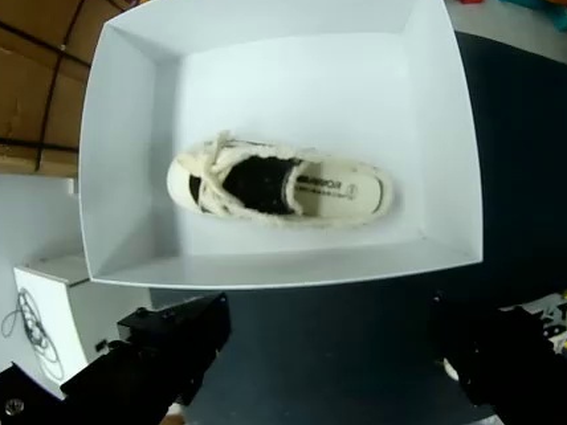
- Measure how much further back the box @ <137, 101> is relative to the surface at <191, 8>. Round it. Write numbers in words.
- Eight centimetres
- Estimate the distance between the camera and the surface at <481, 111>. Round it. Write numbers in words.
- Thirty centimetres
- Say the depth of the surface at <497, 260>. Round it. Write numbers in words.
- Thirty-one centimetres
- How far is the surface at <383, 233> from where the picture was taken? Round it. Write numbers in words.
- Thirty-three centimetres
